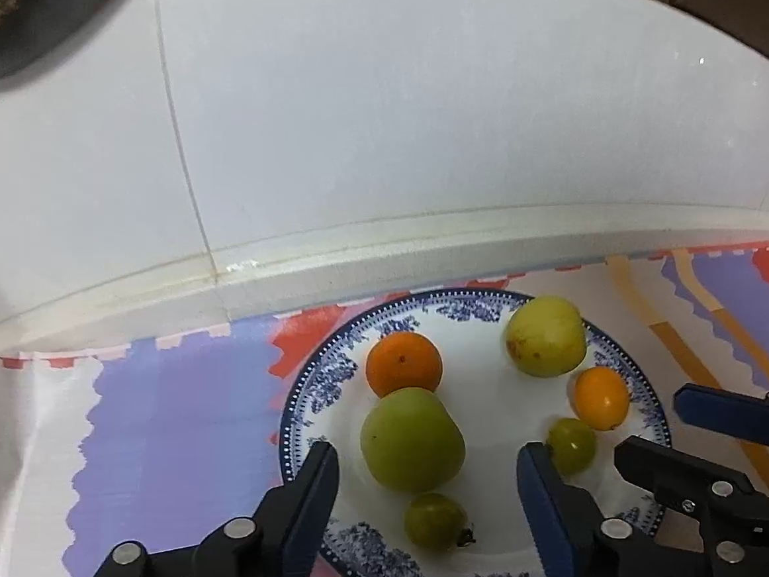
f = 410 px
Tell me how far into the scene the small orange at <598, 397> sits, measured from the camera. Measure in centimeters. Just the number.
20.3
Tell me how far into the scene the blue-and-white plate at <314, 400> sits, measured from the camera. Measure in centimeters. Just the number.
21.8
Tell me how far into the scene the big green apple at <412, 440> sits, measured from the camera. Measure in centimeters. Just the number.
16.8
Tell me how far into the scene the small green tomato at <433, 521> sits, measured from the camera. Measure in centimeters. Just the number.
15.7
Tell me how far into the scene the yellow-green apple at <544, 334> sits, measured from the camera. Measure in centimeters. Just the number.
21.8
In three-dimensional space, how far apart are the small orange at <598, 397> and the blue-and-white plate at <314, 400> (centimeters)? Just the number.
15.5
